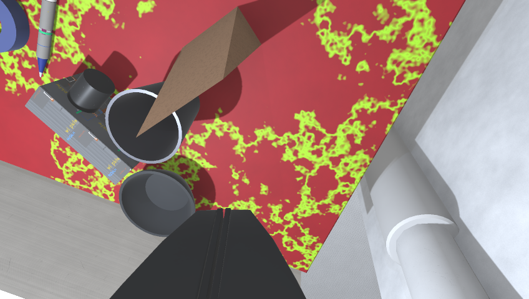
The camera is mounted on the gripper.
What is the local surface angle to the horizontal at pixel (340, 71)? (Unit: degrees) 0 deg
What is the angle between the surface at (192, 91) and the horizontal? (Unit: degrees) 75 deg
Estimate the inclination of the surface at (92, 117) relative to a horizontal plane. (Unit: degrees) 90 deg
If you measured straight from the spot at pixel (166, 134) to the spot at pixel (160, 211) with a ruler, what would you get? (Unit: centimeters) 13.7 cm
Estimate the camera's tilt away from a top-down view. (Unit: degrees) 26 deg
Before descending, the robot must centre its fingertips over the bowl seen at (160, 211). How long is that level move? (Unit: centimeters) 23.8 cm
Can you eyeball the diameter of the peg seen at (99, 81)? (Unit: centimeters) 3.5 cm
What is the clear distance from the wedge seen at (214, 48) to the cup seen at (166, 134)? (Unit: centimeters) 0.7 cm
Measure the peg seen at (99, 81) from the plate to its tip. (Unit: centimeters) 3.4 cm
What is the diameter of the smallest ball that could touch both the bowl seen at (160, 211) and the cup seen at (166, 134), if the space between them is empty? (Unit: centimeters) 4.7 cm
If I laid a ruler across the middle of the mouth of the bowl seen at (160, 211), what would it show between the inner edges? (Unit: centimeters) 9.3 cm
